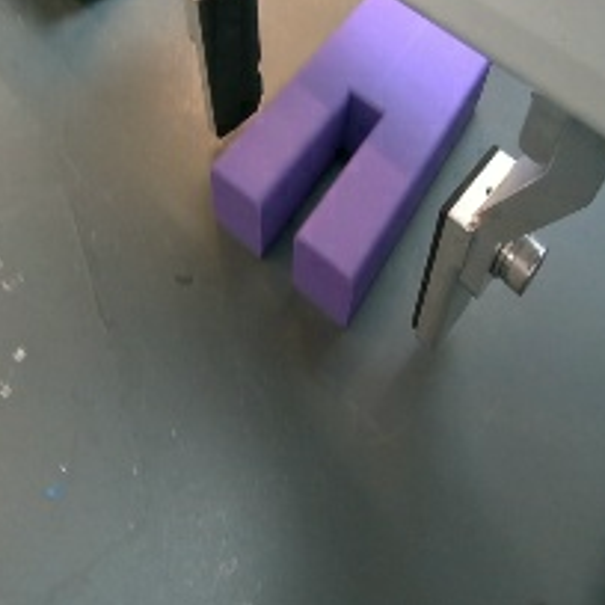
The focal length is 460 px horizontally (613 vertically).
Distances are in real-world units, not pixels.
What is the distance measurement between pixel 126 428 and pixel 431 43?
146 mm

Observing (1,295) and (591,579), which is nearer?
(591,579)

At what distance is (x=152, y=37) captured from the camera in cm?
19.7

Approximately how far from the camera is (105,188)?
16.1 centimetres

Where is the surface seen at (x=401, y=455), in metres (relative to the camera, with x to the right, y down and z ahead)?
(0.027, 0.031, 0.127)

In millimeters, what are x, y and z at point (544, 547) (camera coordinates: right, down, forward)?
(62, 47, 119)

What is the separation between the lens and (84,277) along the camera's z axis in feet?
0.477

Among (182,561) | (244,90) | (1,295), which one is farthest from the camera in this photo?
(244,90)

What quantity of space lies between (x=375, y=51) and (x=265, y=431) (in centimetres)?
11.0

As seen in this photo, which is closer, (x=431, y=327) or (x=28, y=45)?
(x=431, y=327)

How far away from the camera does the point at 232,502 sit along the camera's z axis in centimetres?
12.0

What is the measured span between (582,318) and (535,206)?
2.72 inches

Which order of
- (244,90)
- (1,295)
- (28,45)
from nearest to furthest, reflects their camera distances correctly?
(1,295) < (244,90) < (28,45)

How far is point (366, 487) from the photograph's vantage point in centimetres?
12.3

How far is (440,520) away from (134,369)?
90 mm

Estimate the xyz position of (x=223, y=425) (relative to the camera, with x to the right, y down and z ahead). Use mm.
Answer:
(-22, 25, 128)

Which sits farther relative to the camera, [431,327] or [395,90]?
[395,90]

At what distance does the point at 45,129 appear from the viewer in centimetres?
17.1

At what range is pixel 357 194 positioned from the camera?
13.8 cm

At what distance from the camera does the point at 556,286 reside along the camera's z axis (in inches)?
6.02

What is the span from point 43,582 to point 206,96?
4.73 inches

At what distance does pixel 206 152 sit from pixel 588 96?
133mm

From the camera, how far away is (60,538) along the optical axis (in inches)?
4.50
